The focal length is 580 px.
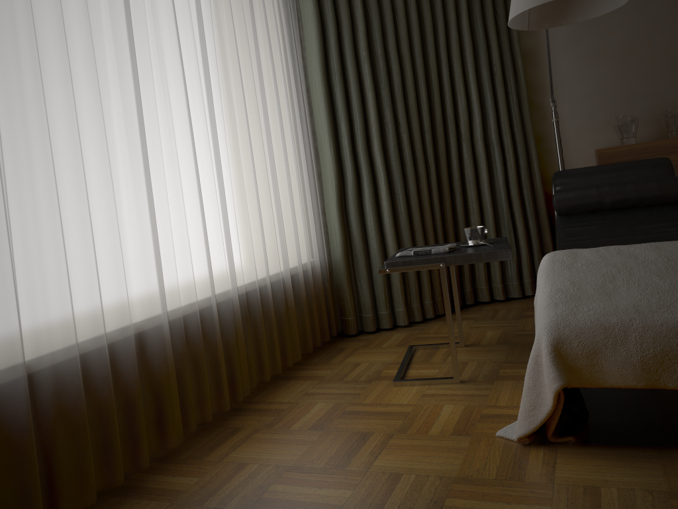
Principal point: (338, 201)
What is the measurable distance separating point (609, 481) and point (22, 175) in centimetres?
176

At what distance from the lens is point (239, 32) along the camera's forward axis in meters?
2.80

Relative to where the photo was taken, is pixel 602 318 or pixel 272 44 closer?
pixel 602 318

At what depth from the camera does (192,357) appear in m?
2.20

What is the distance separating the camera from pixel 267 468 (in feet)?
6.00

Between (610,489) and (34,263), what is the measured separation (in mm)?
1621

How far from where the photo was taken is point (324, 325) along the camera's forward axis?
3.20 m

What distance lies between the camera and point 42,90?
1675mm

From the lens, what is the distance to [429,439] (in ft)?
6.20

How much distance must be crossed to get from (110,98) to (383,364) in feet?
5.53

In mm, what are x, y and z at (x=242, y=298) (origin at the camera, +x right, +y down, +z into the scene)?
(-421, 420, 2538)

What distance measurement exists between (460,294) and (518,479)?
2.18m

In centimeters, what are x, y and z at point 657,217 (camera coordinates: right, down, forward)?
(151, 8, 277)

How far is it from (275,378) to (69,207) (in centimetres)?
141

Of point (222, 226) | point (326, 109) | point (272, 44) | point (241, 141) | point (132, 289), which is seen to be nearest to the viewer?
point (132, 289)

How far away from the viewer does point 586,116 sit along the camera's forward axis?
3.96 metres

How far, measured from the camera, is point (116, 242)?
1.86 meters

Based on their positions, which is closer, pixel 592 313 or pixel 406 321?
pixel 592 313

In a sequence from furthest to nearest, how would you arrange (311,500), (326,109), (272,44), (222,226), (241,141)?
(326,109)
(272,44)
(241,141)
(222,226)
(311,500)

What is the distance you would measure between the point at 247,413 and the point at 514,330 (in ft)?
4.86

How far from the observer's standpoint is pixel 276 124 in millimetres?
3004

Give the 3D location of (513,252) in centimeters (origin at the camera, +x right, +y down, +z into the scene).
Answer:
(113, 33, 378)

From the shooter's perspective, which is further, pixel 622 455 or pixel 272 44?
pixel 272 44
